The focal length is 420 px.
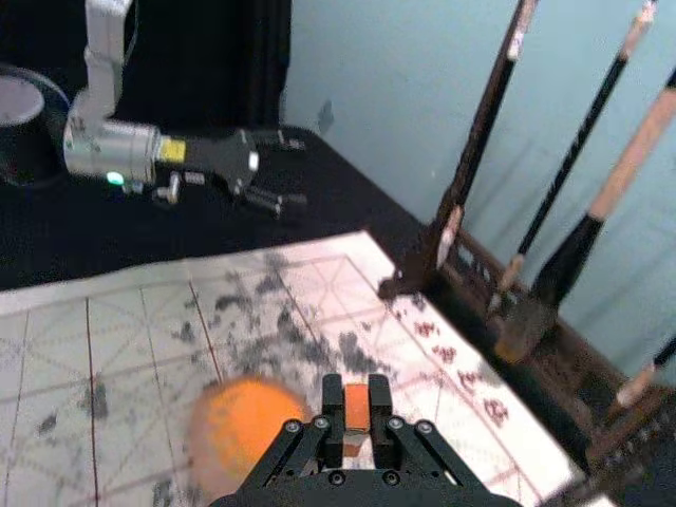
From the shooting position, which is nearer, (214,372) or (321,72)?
(214,372)

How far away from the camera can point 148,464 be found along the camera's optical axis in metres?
0.295

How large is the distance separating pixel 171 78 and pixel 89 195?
46.8 centimetres

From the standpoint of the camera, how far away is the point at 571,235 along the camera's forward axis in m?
0.289

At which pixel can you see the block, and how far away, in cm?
(357, 407), 14.8 cm

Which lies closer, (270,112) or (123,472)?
(123,472)

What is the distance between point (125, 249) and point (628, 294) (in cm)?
53.7

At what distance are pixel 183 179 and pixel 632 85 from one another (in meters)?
0.426

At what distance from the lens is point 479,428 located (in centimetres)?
35.6

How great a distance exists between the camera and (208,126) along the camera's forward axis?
40.08 inches

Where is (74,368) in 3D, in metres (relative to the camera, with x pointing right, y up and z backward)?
(-0.220, -0.096, -0.347)

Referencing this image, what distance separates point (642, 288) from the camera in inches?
15.29

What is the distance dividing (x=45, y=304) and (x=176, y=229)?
172 mm

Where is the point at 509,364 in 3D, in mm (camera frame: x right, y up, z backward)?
(177, -113, -422)

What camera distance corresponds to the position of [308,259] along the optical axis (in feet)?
1.711

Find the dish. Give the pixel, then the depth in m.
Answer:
(208, 462), 0.289 m

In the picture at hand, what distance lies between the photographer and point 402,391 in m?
0.378

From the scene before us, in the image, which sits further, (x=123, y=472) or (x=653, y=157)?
(x=653, y=157)

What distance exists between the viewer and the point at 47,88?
1.207ft
